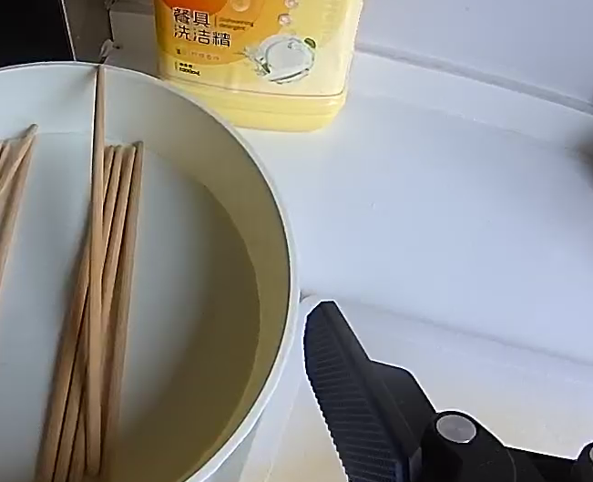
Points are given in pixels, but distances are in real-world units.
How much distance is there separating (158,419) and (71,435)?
0.149 feet

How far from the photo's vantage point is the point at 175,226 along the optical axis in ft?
1.097

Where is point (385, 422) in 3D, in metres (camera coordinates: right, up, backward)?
(0.015, -0.029, -0.086)

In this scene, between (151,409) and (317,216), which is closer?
(151,409)

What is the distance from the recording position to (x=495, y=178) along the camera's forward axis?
0.427 metres

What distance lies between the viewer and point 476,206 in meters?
0.407

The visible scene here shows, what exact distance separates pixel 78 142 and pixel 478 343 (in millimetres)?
293

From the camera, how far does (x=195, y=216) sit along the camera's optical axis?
0.340 metres

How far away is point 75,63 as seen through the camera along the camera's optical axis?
319 millimetres

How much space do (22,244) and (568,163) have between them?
0.437 meters

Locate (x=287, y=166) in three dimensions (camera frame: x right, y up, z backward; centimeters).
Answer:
(-0.6, 5.3, -40.3)

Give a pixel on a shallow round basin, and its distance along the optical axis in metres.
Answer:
(261, 218), 0.306 metres

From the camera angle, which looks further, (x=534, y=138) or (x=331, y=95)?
(x=534, y=138)

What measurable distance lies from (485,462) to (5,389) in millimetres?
265

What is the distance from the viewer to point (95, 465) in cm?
24.9

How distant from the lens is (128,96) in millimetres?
331

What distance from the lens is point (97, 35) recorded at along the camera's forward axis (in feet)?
1.374

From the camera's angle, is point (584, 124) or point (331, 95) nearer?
point (331, 95)
